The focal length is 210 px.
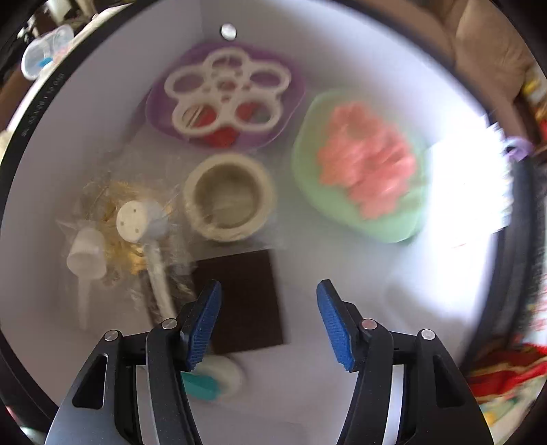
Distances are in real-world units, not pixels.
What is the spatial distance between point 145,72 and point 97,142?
9.6cm

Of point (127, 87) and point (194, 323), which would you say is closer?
point (194, 323)

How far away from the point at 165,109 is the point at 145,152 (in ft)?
0.154

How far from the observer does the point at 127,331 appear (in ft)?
0.518

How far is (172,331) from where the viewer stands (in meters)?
0.065

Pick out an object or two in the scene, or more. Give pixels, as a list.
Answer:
- green dish [316,165]
- dark brown square card [246,301]
- cream flower-shaped cutout [227,94]

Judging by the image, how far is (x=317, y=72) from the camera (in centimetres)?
17.6

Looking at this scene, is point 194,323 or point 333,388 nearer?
point 194,323

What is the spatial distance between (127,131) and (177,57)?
4.18 inches

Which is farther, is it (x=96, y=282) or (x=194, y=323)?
(x=96, y=282)

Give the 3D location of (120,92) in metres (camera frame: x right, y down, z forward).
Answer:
(-0.163, -0.150, 0.156)

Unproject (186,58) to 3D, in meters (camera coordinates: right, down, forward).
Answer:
(-0.093, -0.195, 0.172)

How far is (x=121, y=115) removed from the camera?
15.8 cm

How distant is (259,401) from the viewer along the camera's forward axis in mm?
179

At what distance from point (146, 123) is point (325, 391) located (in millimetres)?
353

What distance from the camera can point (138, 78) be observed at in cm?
16.0

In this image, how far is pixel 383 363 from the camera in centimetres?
5.1

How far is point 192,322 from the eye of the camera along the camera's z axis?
0.072m
